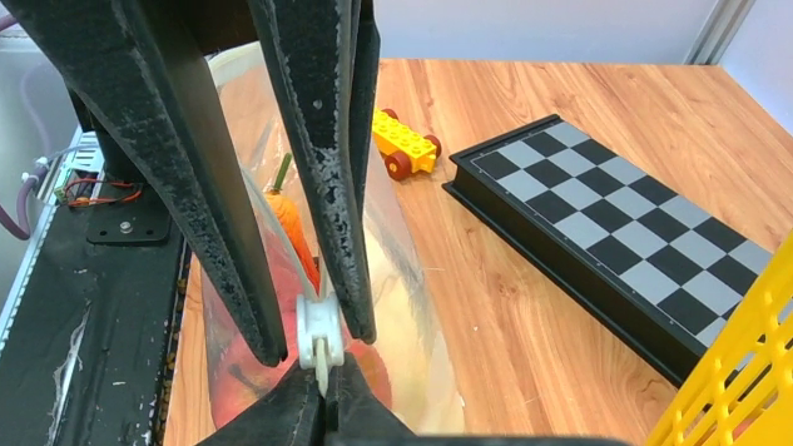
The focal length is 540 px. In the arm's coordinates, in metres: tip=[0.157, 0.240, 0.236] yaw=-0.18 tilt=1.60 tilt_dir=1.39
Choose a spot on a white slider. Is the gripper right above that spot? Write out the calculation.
White slider: pixel (318, 340)
Spot straight below the gripper: (330, 360)
Error right in the image ≈ -0.003 m
Error up in the image ≈ -0.010 m (as if seen from straight overhead; perspective puts the point's pixel above the landing spot)
Image right, in the arm's axes = (cos(yaw), sin(yaw)) = (cos(-0.18), sin(-0.18)) = (0.984, -0.179)
Image up, in the arm's axes = (-sin(yaw), cos(yaw)) = (0.179, 0.984)
Move = error right × image right + error up × image up = -0.003 × (0.984, -0.179) + (-0.010) × (0.179, 0.984) = (-0.005, -0.009) m
Target = tip + move = (0.157, 0.240) + (-0.005, -0.009) = (0.152, 0.231) m
Distance to move = √((-0.005)² + (-0.009)²) = 0.010 m
Lined up (within 0.02 m)? 0.010 < 0.02, so yes
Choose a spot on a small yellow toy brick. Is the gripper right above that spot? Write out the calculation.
Small yellow toy brick: pixel (404, 138)
Spot straight below the gripper: (330, 360)
Error right in the image ≈ 0.076 m
Error up in the image ≈ 0.405 m
Image right, in the arm's axes = (cos(yaw), sin(yaw)) = (cos(-0.18), sin(-0.18)) = (0.984, -0.179)
Image up, in the arm's axes = (-sin(yaw), cos(yaw)) = (0.179, 0.984)
Move = error right × image right + error up × image up = 0.076 × (0.984, -0.179) + 0.405 × (0.179, 0.984) = (0.147, 0.385) m
Target = tip + move = (0.157, 0.240) + (0.147, 0.385) = (0.304, 0.625) m
Distance to move = √(0.147² + 0.385²) = 0.412 m
Lined up (within 0.02 m)? 0.412 ≥ 0.02, so no
